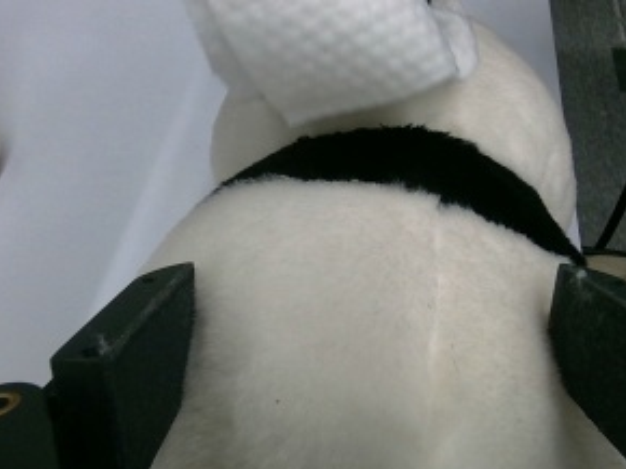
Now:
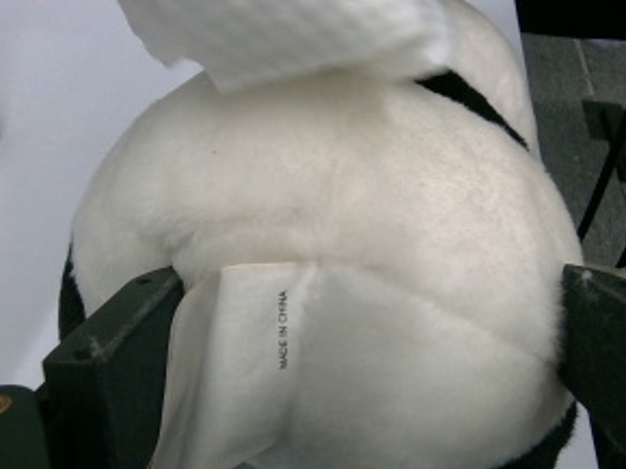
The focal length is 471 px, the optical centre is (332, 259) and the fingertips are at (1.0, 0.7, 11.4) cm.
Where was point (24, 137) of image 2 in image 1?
[35, 152]
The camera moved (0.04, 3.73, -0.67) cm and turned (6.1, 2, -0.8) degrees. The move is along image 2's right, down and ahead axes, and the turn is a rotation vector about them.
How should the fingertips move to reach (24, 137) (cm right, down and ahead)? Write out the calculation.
In image 1: (35, 152)
Lens distortion: small
Corrected for the turn = (35, 152) rotated by (-6.1, -2, 0.8) degrees = (19, 198)
Shift in y = 198 - 137 = 61 px
Pixels from centre = 198 - 259 = -61 px
Depth = (focal length * move down - pixels from centre * move ahead) / shift = (471 * 3.73 - (-61) * (-0.67)) / 61 = (1756.83 - 40.87) / 61 = 1715.96 / 61 = 28.1 cm
Right of the camera: about -18.6 cm
Down from the camera: about -7.4 cm
From the fingertips = (right, down, depth) - fingertips = (-18.6, -7.4, 28.1) - (1.0, 0.7, 11.4) = (-19.6, -8.1, 16.7) cm
Would the fingertips close on that exact spot? no
